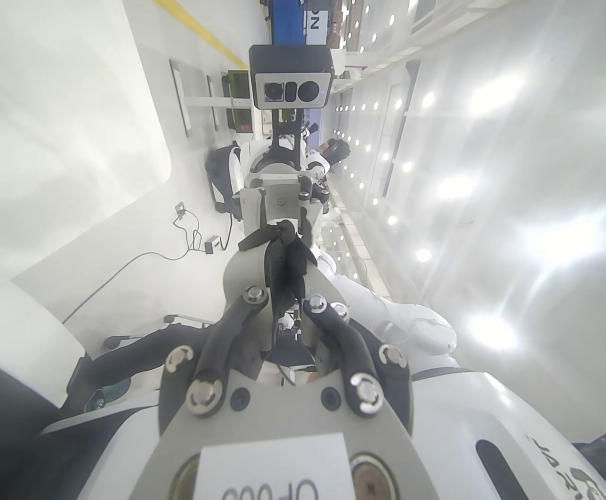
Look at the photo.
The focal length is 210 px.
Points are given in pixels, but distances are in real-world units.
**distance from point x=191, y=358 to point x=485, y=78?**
~499.2 centimeters

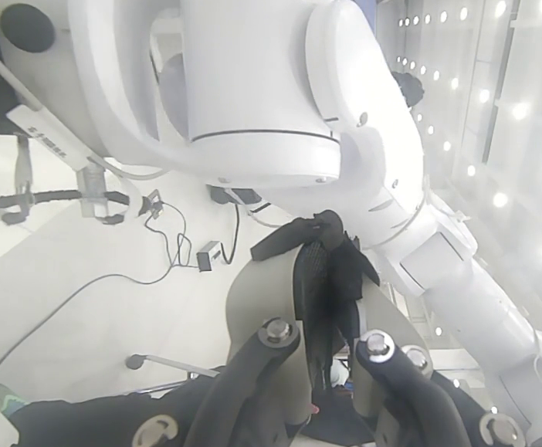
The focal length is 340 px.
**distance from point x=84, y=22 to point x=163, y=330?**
~194.3 centimeters

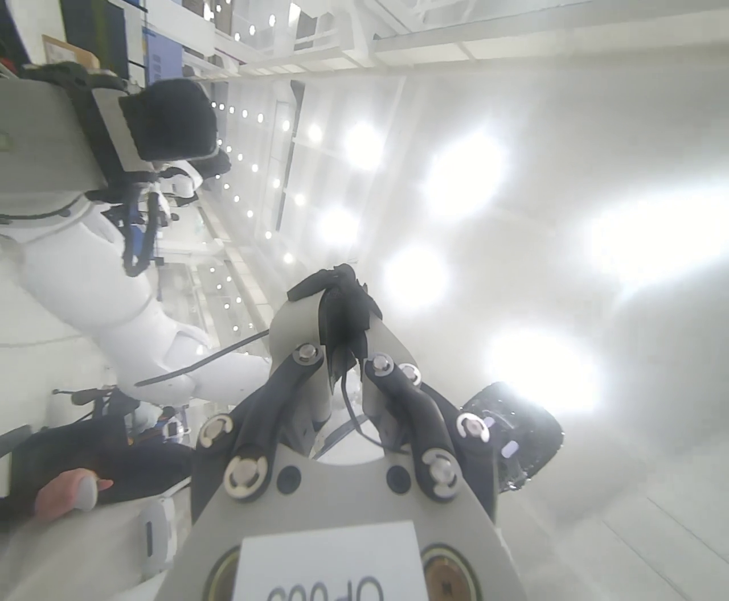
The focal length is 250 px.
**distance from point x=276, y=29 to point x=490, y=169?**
~510.6 centimeters

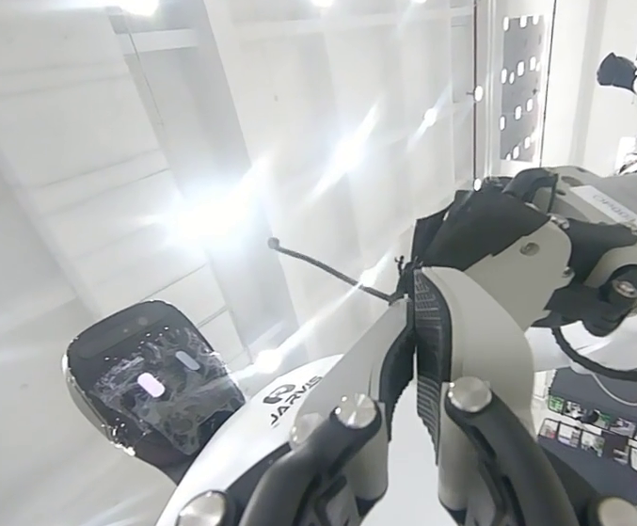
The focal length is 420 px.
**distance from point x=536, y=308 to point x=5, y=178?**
~476.6 centimeters

